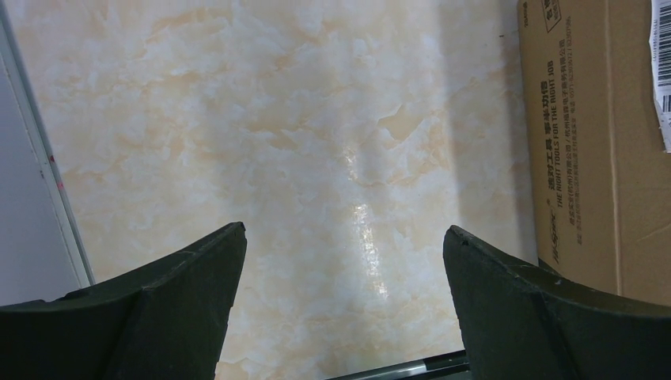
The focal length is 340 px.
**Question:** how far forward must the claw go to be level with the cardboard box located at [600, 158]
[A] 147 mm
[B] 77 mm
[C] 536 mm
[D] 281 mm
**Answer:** B

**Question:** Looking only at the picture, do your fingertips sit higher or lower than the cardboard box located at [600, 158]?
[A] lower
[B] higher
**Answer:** A

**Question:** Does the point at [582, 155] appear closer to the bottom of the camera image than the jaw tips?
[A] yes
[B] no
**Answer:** B

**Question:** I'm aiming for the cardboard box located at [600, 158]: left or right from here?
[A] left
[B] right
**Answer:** B

